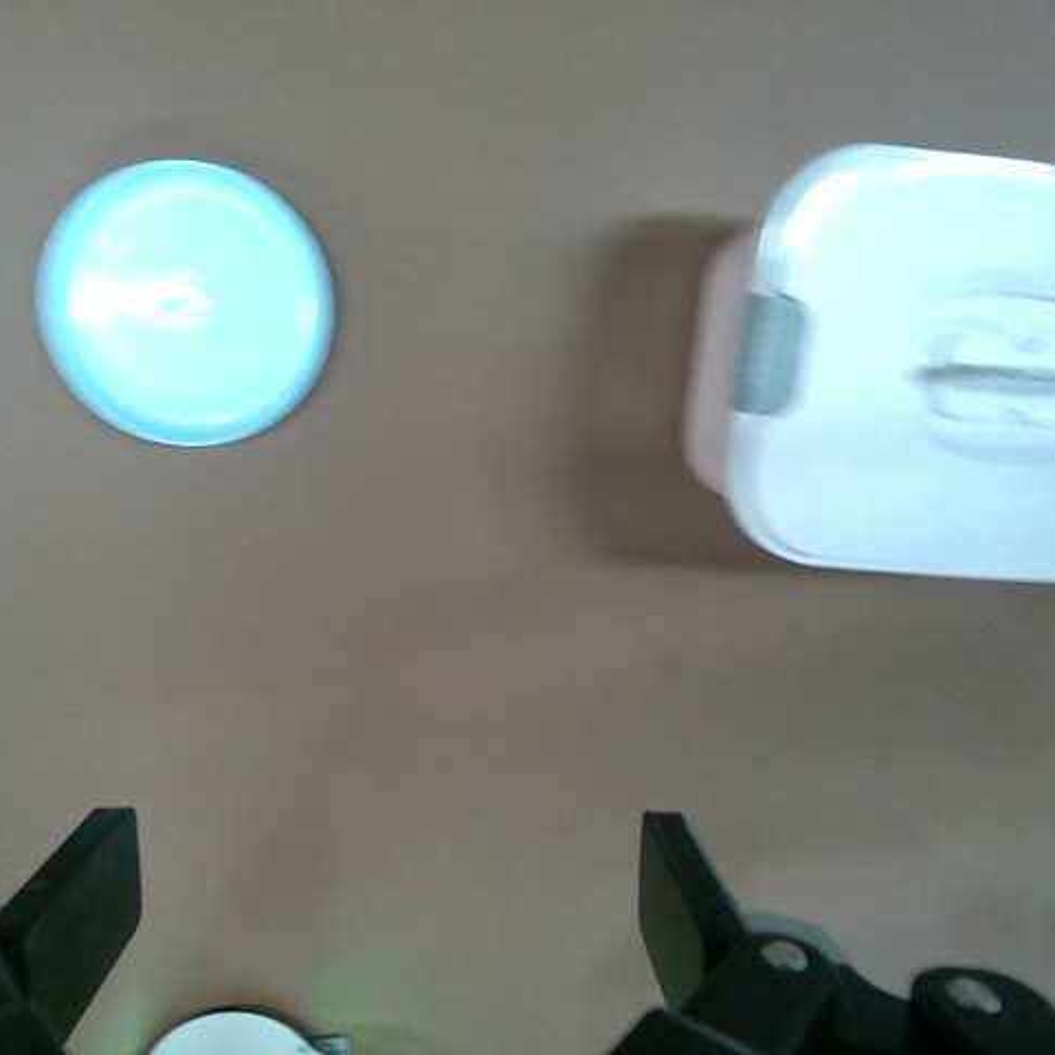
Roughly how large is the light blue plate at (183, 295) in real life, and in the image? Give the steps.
Physical span ≈ 19.1 cm
Opposite edges: (38, 303), (332, 303)
Apparent span = 332 − 38 = 294 px
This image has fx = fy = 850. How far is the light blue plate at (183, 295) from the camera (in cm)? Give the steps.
Depth = focal length × physical span ÷ apparent span = 850 × 19.1 ÷ 294 = 55.2 cm
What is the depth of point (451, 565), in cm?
63.6
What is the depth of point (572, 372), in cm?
61.5
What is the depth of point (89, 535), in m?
0.603
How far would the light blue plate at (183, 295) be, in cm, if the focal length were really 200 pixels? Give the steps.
Depth = focal length × physical span ÷ apparent span = 200 × 19.1 ÷ 294 = 13.0 cm
